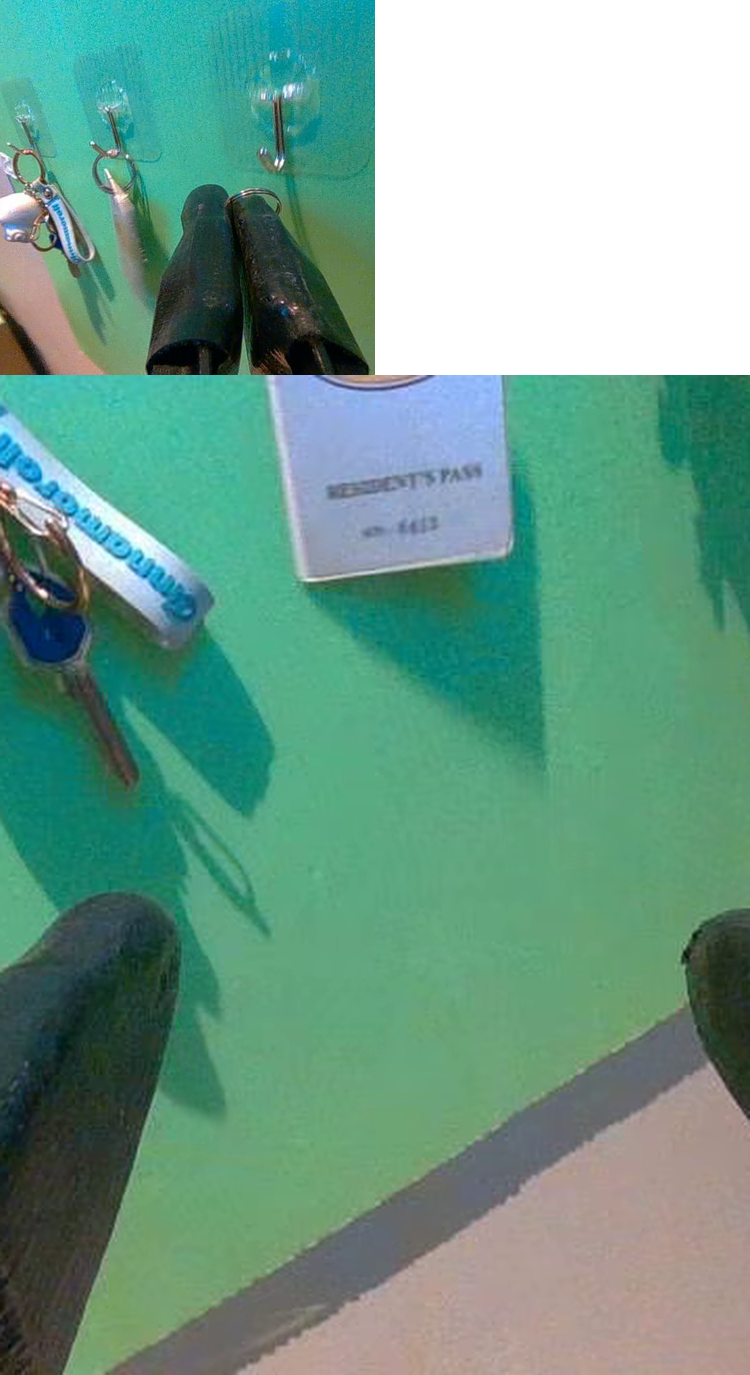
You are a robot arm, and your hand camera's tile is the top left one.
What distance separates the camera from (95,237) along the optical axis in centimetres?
23.0

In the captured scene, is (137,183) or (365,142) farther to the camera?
(137,183)

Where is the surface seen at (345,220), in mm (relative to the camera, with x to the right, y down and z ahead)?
(53, 11, 104)

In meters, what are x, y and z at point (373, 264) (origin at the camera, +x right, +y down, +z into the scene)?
(0.063, 0.026, 0.103)

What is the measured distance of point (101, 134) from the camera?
0.173 meters

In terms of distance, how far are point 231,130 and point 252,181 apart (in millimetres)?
21

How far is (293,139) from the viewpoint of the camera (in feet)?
0.340

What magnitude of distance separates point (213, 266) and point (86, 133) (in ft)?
0.471

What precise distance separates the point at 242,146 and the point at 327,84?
1.49 inches

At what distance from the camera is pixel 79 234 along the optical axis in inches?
9.09

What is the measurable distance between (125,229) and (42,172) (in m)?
0.100

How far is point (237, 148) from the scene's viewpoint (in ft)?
0.395

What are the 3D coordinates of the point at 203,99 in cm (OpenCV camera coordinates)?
(0.6, -3.4, 12.2)

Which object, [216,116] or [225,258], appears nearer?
[225,258]

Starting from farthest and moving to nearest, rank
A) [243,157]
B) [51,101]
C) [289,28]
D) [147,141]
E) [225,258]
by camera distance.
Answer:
[51,101], [147,141], [243,157], [289,28], [225,258]

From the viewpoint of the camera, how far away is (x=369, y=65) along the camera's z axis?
0.268 ft

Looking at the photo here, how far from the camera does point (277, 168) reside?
11.2 cm

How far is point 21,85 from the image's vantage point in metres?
0.211

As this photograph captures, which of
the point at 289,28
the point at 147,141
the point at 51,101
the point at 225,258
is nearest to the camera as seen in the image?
the point at 225,258

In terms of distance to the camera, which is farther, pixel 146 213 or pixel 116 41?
pixel 146 213

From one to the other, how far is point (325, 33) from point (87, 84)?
0.120 m

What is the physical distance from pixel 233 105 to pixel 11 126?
203 mm

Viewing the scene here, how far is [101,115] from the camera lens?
0.166 m
